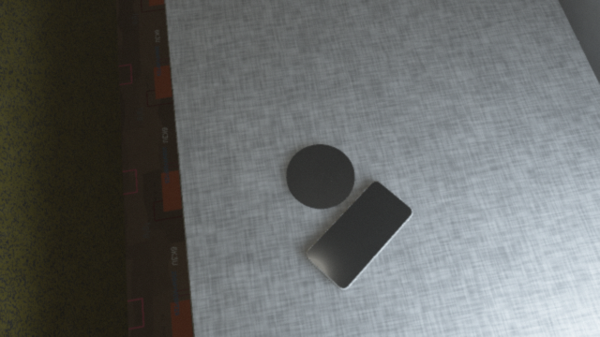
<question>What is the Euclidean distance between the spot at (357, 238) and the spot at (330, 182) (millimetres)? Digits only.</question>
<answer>92</answer>
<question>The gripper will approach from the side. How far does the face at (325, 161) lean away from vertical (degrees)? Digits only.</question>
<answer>90</answer>
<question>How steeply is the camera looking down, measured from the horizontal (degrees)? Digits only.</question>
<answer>68</answer>
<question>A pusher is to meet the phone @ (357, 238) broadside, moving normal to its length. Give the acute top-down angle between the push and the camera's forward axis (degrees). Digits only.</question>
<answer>47</answer>
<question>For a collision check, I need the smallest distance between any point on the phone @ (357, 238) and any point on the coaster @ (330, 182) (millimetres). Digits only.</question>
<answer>11</answer>
